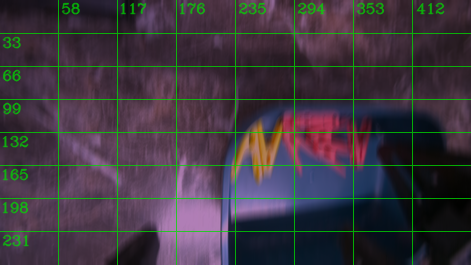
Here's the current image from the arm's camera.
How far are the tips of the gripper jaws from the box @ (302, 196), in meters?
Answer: 0.156 metres.
